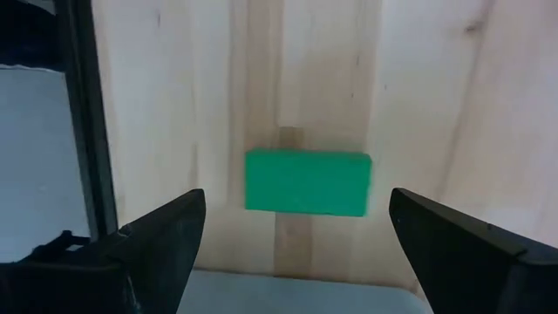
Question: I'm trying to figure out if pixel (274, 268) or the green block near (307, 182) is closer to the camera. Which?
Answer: Of pixel (274, 268) and the green block near (307, 182), the lower depth value goes to the green block near (307, 182).

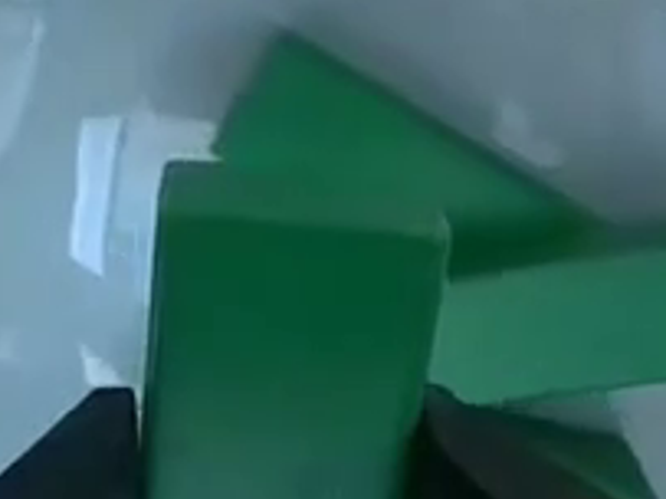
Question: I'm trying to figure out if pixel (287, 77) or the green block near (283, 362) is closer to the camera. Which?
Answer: Of pixel (287, 77) and the green block near (283, 362), the lower depth value goes to the green block near (283, 362).

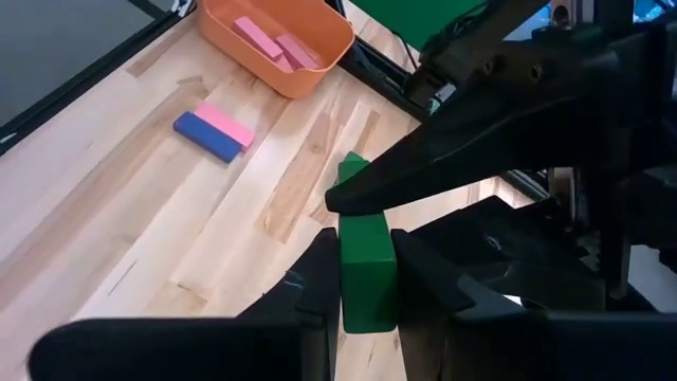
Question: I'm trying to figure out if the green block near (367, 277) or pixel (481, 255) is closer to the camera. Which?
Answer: Of the green block near (367, 277) and pixel (481, 255), the lower depth value goes to the green block near (367, 277).

